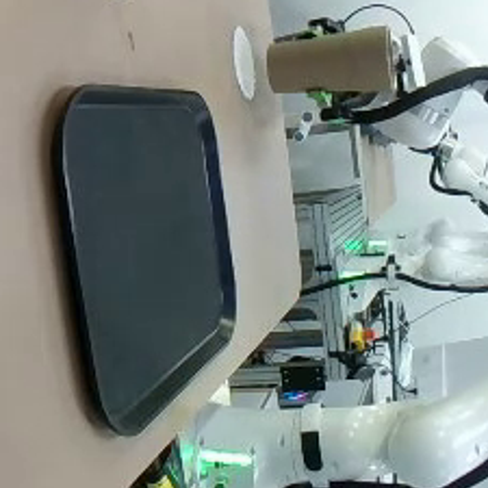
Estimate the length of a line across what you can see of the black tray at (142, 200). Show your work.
Physical size ≈ 26.1 cm
Opposite edges: (127, 88), (167, 402)
Apparent size = sqrt((167 - 127)^2 + (402 - 88)^2) = 317 px
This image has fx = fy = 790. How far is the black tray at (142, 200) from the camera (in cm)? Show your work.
Depth = focal length * physical size / apparent size = 790 * 26.1 / 317 = 65.0 cm
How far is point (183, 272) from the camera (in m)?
0.74
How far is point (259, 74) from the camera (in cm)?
108.0
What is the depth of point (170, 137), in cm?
72.8
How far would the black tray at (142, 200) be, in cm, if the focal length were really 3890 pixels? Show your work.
Depth = focal length * physical size / apparent size = 3890 * 26.1 / 317 = 320.3 cm
